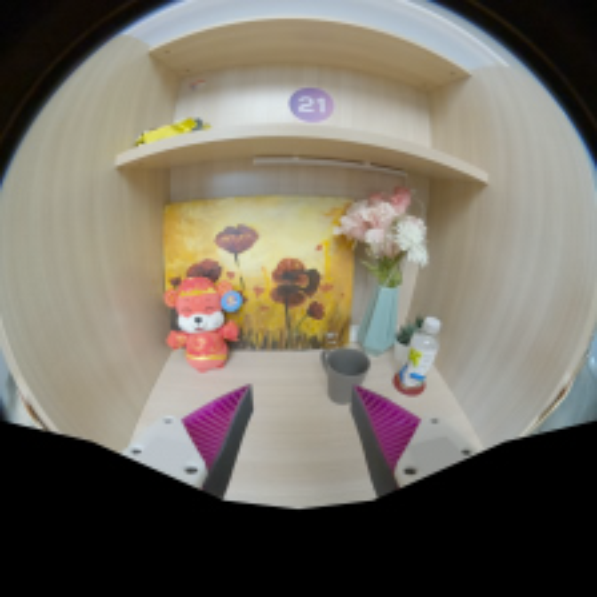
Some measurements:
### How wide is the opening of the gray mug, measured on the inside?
approx. 8.0 centimetres

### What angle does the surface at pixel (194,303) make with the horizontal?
approx. 58°

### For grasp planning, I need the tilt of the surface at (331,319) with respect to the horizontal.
approx. 79°

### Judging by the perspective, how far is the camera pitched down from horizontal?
approx. 26°

